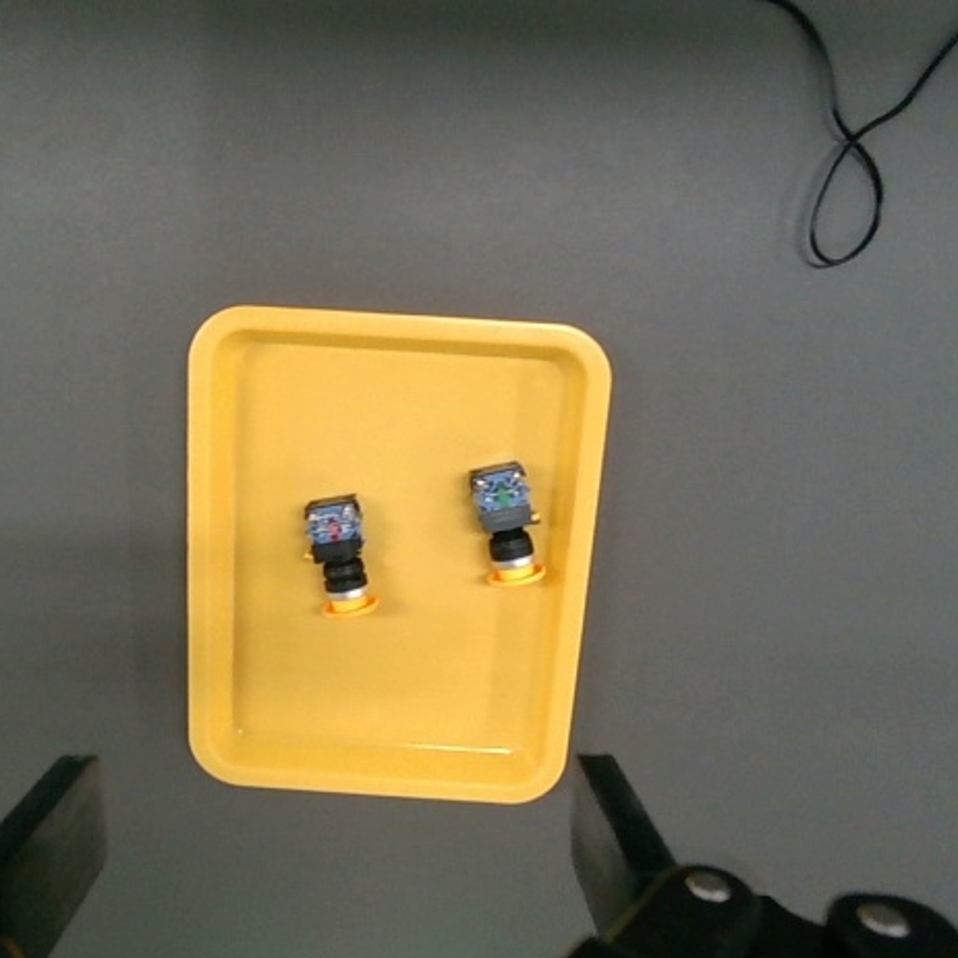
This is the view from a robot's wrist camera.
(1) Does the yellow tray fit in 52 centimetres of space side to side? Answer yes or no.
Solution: yes
